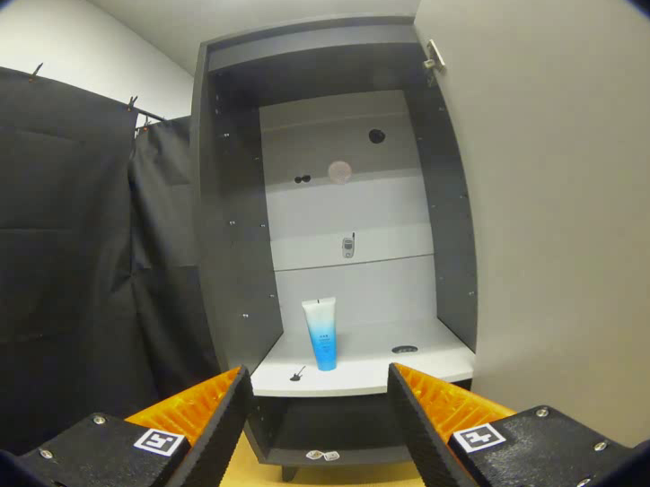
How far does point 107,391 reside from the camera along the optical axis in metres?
0.613

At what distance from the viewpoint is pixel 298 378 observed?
38.4 centimetres

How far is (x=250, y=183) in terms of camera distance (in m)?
0.536

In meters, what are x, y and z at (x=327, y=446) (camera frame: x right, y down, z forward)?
(0.005, 0.417, 0.406)

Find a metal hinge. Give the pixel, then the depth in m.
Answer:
(433,57), 0.308 m

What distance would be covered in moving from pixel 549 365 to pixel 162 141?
1.320 m

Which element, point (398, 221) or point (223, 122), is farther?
point (398, 221)

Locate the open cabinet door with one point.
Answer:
(585, 207)

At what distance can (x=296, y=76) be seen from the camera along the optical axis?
0.473 m

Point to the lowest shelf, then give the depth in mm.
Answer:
(370, 364), 412 mm

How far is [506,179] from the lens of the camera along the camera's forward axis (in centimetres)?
23.5

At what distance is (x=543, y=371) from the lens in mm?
178

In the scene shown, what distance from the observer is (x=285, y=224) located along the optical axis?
62.9cm

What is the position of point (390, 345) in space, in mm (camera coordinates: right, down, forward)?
(115, 205, 477)

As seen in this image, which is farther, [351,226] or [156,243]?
[156,243]

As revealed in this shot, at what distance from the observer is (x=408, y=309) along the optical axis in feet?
1.972

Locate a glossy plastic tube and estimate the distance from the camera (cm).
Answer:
(321, 333), 40.7 cm

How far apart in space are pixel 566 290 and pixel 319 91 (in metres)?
0.624

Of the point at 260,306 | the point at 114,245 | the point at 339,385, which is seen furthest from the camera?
the point at 114,245

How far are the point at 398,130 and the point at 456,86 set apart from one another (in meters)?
0.341

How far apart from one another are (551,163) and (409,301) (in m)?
0.486
